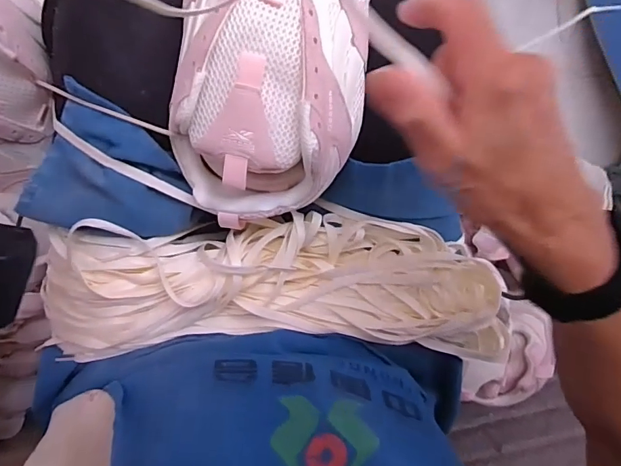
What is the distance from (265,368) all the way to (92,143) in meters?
0.21

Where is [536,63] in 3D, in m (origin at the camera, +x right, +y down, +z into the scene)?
(0.102, -0.077, 0.214)

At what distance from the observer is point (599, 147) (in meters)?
0.85

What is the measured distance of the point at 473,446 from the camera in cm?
71.5

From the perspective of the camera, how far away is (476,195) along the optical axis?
0.731ft

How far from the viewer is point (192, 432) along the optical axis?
0.877 ft

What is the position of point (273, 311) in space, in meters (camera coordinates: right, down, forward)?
(-0.030, 0.064, 0.364)

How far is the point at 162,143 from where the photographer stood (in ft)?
1.06

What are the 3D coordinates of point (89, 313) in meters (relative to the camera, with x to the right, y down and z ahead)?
(-0.183, 0.066, 0.361)

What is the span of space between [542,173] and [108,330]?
12.82 inches

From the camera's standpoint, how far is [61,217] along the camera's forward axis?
336 mm

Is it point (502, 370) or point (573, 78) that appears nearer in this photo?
point (502, 370)

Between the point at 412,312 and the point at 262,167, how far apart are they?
0.563 ft

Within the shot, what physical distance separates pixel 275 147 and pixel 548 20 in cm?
77.6

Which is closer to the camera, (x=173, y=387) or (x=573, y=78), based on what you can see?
(x=173, y=387)

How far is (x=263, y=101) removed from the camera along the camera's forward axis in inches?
10.99

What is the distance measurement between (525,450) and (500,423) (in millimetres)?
58

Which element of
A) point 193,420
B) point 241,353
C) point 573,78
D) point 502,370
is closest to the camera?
point 193,420

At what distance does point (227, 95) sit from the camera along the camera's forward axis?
0.28 metres

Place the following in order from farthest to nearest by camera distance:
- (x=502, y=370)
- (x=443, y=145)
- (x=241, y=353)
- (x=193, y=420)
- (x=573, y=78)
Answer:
(x=573, y=78) → (x=502, y=370) → (x=241, y=353) → (x=193, y=420) → (x=443, y=145)

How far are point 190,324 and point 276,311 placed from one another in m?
0.07

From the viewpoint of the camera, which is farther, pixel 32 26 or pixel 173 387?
pixel 32 26

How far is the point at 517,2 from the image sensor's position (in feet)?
2.72
